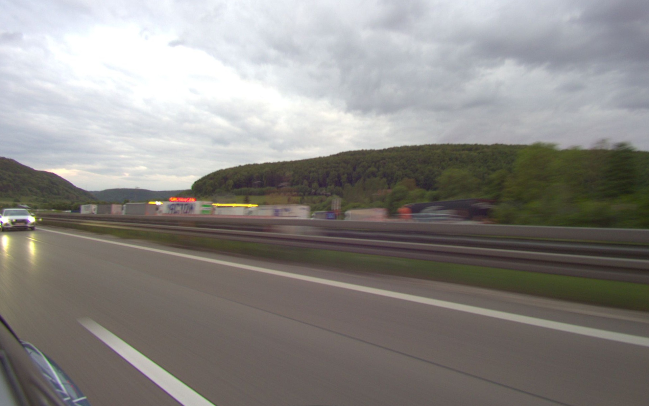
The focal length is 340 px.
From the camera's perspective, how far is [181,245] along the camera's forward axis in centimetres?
1405

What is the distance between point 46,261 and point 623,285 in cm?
1331

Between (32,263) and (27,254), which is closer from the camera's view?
(32,263)

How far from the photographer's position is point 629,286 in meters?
5.46

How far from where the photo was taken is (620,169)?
246 feet

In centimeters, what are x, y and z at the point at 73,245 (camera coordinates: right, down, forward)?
(-1030, 177, 1410)

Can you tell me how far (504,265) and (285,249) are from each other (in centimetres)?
689

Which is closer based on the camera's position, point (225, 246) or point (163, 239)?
point (225, 246)

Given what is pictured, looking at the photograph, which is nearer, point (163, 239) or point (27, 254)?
point (27, 254)

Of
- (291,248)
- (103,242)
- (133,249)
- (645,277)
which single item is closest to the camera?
(645,277)

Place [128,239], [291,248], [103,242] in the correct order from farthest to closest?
[128,239] → [103,242] → [291,248]

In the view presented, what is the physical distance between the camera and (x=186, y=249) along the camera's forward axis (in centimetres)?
1218

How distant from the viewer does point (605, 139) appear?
7753 centimetres

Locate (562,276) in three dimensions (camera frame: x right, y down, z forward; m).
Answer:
(4.40, 1.31, 6.09)

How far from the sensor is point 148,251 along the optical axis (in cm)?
1178

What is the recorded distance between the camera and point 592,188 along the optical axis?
7962cm

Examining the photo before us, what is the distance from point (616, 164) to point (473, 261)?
92409 mm

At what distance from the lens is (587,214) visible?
6369 centimetres

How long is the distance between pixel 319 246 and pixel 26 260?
28.3 ft

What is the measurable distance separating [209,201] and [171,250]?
174ft

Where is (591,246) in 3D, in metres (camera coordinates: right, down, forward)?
(6.01, 0.95, 7.44)

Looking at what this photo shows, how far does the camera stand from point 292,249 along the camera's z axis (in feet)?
36.3

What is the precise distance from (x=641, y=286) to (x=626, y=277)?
1306 mm
